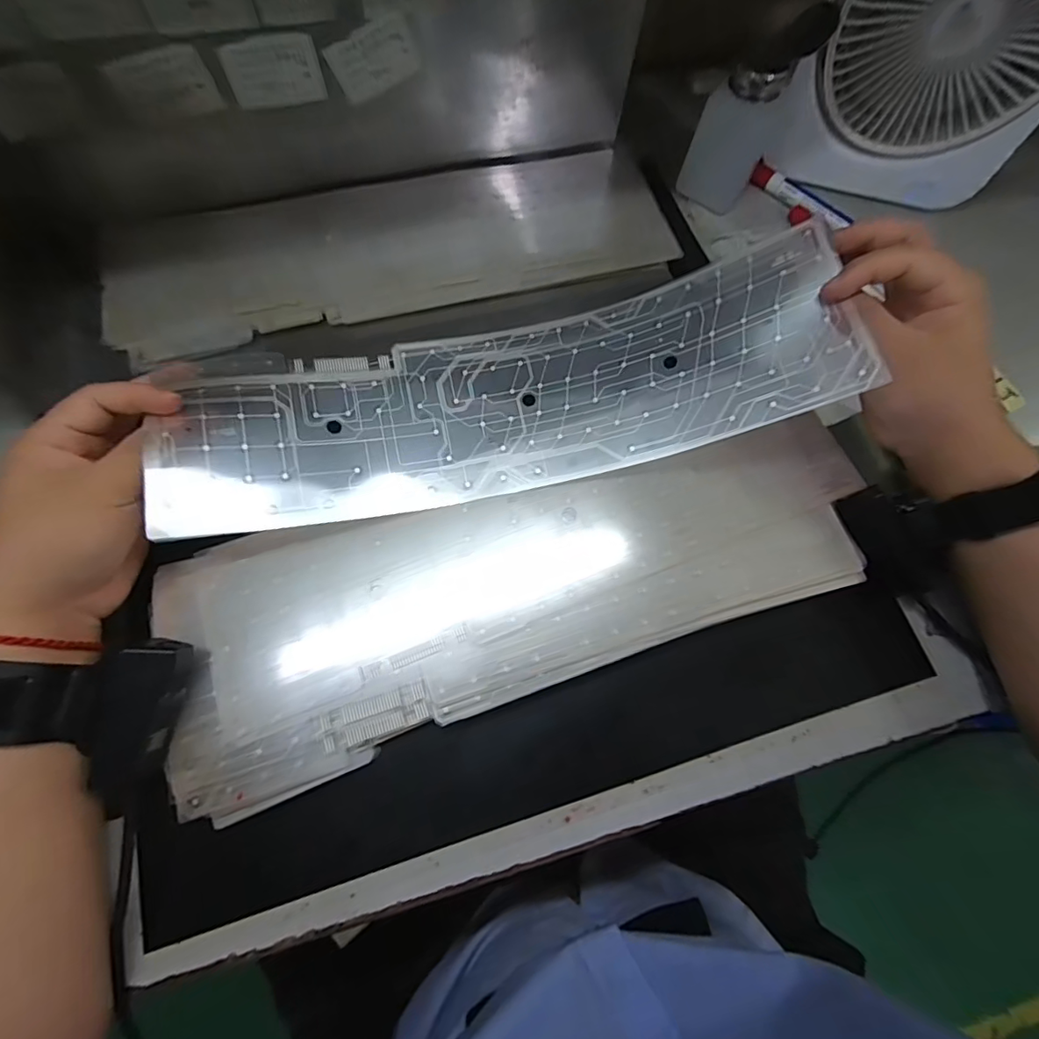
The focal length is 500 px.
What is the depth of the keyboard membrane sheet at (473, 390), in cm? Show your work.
Edges: (146, 487), (853, 321)
Actual span: about 44.2 cm
Apparent span = sqrt((853 - 146)^2 + (487 - 321)^2) = 726 px
Distance = focal length * actual span / apparent span = 500 * 44.2 / 726 = 30.4 cm
